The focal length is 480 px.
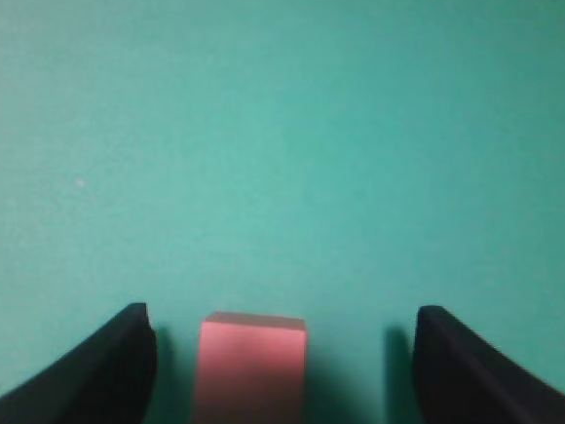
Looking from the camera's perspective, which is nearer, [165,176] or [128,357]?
[128,357]

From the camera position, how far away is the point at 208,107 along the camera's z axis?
0.561ft

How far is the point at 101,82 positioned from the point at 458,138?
0.13 meters

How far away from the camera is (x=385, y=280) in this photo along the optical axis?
164 mm

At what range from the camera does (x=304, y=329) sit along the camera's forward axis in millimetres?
137

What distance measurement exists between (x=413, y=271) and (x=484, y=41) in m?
0.09

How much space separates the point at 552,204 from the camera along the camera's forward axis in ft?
0.55

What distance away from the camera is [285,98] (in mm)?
172

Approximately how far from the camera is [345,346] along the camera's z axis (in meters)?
0.16

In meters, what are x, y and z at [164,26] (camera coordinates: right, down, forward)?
(-0.044, -0.068, 0.176)

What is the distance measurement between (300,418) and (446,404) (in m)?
0.04

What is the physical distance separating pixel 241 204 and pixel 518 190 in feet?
0.32

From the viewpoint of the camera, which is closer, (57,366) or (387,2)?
(57,366)

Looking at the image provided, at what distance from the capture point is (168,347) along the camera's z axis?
162 mm

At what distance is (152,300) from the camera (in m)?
0.16

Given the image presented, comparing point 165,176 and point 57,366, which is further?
point 165,176

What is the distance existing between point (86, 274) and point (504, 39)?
6.74 inches

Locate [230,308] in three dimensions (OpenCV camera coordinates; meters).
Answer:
(-0.018, 0.032, 0.163)

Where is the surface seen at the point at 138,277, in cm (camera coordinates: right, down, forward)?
(-4.9, 2.2, 16.3)

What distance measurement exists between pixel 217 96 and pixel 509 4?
0.12 meters

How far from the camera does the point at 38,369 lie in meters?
0.16
